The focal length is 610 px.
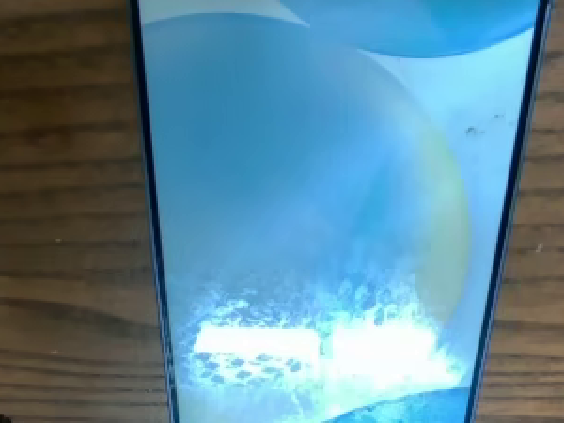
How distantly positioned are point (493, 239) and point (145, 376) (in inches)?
3.60

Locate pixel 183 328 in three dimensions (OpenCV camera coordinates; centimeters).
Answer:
(-2.2, 2.7, 13.9)

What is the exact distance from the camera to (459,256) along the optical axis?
13.1 centimetres

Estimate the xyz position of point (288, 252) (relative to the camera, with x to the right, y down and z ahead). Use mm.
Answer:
(2, 9, 131)

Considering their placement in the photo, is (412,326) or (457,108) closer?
(457,108)

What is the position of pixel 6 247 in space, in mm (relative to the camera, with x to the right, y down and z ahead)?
(-61, 8, 139)

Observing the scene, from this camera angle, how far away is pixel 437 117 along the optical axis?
119 mm

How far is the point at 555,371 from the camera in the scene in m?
0.15

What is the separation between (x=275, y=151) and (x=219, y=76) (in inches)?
0.70

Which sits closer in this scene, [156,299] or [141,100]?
[141,100]

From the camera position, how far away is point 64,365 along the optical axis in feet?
0.50

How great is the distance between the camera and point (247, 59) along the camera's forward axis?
11.5 centimetres

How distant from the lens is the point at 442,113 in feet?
0.39

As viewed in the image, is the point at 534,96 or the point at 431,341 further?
the point at 431,341

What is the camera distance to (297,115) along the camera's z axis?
119 mm

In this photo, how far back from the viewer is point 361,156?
4.80 inches

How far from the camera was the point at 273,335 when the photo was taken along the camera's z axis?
0.460 feet

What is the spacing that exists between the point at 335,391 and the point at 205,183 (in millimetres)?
61

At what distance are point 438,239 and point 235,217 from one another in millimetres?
43

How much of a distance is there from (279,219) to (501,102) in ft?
0.16

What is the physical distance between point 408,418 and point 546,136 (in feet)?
0.25
